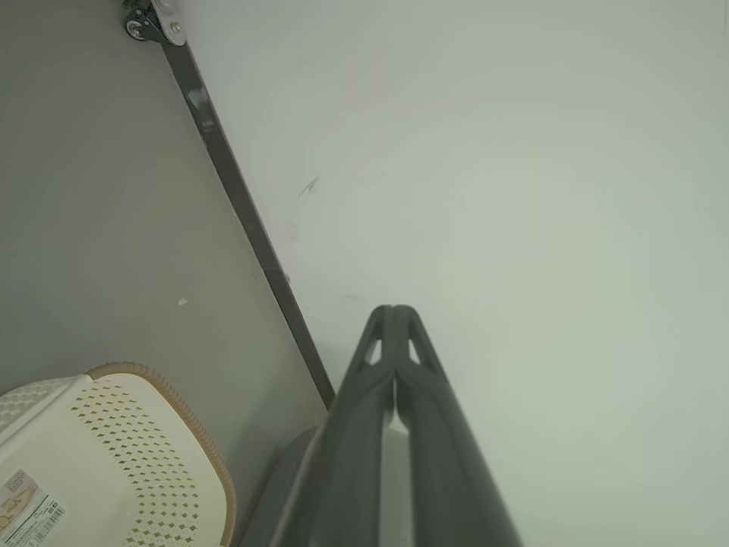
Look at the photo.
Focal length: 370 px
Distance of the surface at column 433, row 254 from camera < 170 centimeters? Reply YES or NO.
YES.
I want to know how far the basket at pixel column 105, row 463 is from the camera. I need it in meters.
0.455 meters.
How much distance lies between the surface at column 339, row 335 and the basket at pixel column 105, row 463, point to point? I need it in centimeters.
51.5 centimeters.
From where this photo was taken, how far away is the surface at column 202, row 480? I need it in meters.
0.459 meters.
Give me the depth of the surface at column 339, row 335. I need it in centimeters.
90.2 centimeters.
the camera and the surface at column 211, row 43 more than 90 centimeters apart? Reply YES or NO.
NO.
